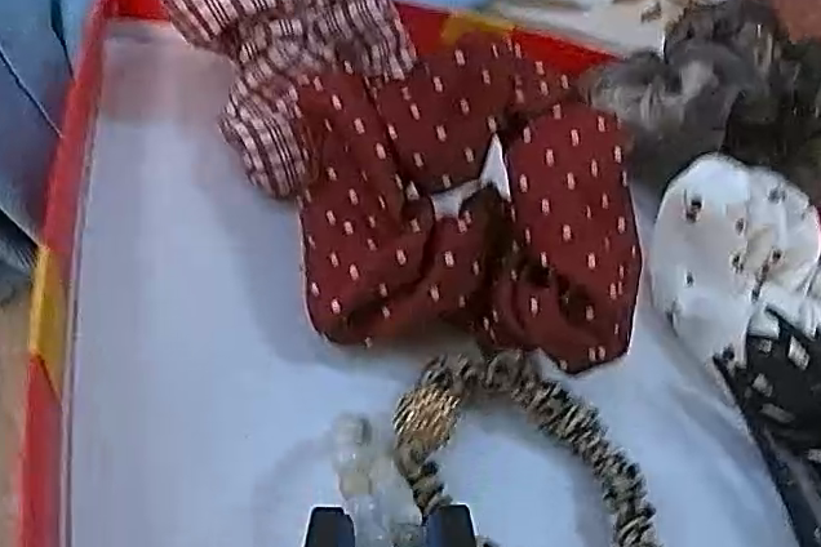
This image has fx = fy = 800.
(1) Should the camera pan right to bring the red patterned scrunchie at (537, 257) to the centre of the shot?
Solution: yes
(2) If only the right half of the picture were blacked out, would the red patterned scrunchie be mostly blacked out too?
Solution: yes
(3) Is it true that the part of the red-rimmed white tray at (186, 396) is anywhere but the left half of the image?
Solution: no
